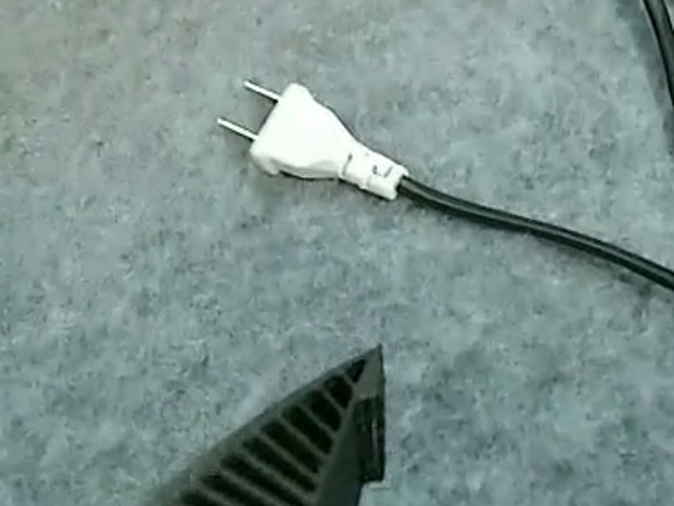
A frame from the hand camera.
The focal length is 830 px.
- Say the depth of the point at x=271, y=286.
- 21.7cm
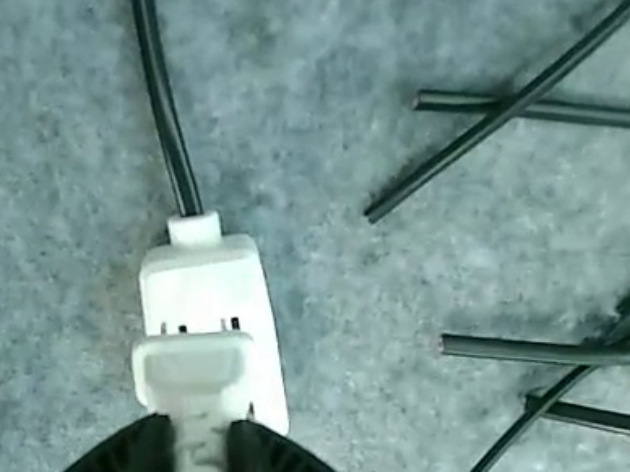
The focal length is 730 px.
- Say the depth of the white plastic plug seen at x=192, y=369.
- 13.4cm
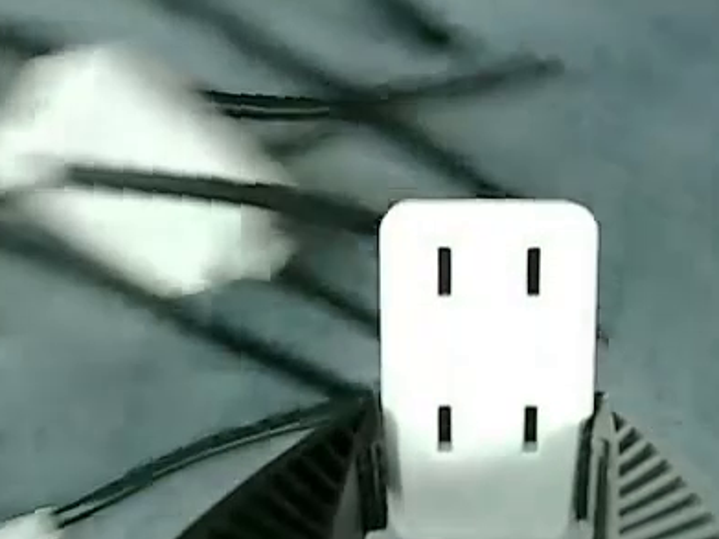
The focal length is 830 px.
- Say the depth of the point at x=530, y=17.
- 17.0cm
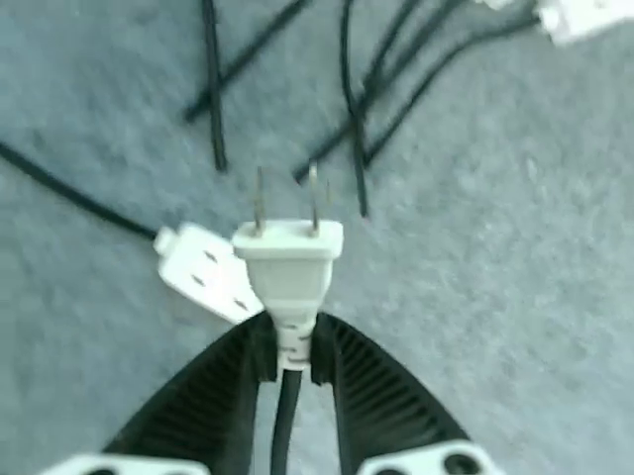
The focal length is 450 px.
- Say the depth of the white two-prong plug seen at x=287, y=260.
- 10.9cm
